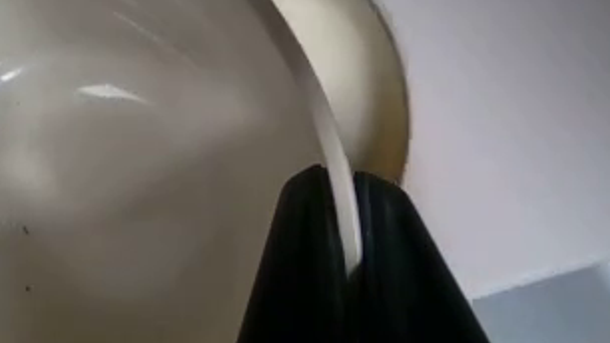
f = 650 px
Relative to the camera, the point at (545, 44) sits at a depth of 207 millimetres.
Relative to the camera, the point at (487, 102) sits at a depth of 209 millimetres.
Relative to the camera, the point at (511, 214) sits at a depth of 201 millimetres.
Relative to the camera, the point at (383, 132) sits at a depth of 219 millimetres.
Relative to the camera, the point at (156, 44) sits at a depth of 162 millimetres.
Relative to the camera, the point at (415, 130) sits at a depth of 214 millimetres.
